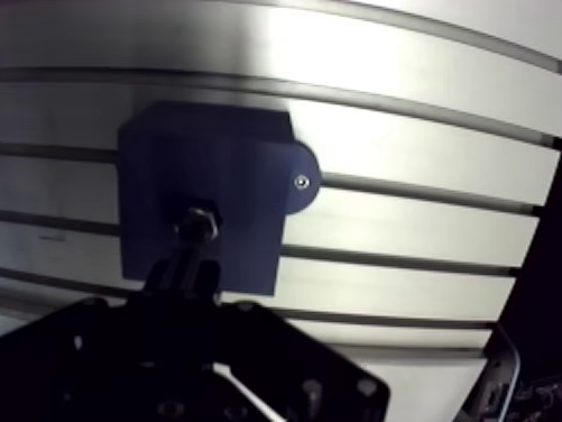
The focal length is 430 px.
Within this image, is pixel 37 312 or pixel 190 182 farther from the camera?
pixel 37 312

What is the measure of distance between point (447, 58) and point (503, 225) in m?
0.120

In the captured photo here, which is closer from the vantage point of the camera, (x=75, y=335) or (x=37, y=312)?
(x=75, y=335)

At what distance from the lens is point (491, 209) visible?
0.871 ft

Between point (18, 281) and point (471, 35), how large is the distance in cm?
35.8

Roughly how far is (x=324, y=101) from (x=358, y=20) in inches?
1.98

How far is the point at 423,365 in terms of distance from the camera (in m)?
0.302

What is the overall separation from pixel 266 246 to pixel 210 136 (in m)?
0.055

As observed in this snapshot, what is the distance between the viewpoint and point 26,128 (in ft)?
0.765

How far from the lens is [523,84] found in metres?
0.228

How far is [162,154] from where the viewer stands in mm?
173

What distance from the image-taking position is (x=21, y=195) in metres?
0.252

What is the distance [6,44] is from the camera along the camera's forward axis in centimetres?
21.0

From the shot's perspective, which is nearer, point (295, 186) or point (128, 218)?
point (128, 218)

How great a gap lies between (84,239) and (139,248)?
0.331ft

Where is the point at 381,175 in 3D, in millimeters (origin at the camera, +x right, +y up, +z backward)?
(60, 21, -252)

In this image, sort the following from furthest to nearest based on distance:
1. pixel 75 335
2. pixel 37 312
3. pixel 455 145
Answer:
pixel 37 312
pixel 455 145
pixel 75 335

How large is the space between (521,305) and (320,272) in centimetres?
147.2

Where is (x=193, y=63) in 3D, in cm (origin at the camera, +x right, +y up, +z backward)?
(-4.7, 8.1, -22.3)

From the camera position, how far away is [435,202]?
0.852ft

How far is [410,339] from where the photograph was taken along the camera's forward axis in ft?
1.004

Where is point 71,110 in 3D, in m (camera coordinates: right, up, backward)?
(-0.125, 0.061, -0.231)

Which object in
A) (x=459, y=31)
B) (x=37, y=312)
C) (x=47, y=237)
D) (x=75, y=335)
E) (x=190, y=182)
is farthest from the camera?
(x=37, y=312)
